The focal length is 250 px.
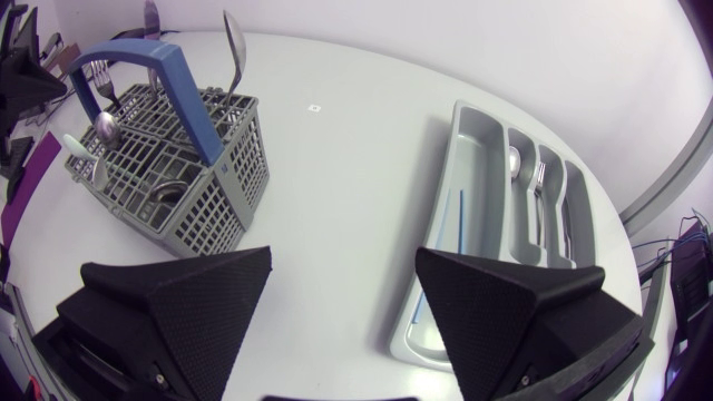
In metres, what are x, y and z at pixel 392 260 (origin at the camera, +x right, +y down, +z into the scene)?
(0.050, 0.077, 0.261)

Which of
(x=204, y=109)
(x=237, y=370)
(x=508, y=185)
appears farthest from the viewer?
(x=508, y=185)

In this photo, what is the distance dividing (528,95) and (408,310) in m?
0.577

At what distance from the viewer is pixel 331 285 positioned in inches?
9.44

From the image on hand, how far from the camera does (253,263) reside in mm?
85

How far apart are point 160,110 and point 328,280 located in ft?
0.802

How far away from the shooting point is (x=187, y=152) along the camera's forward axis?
0.552ft

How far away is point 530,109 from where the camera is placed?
0.490m

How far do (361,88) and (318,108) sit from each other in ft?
0.329

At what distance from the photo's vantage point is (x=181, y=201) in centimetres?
14.4

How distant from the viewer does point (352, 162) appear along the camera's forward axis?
332 mm

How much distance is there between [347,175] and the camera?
0.319 meters

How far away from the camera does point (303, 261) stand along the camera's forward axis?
0.252m

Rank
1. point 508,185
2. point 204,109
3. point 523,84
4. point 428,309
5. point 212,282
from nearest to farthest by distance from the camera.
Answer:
point 212,282
point 204,109
point 428,309
point 508,185
point 523,84

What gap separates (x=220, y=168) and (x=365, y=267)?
171 mm

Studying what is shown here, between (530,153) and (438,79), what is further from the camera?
(438,79)

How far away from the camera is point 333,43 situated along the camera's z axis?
54.3cm

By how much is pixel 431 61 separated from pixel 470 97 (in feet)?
0.428

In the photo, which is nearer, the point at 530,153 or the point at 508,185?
the point at 508,185

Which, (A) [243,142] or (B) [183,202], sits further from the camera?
(A) [243,142]

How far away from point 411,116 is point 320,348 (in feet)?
1.182

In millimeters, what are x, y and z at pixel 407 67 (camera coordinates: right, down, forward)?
(135, -267, 506)

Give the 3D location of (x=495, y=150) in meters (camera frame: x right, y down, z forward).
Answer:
(0.224, -0.055, 0.331)
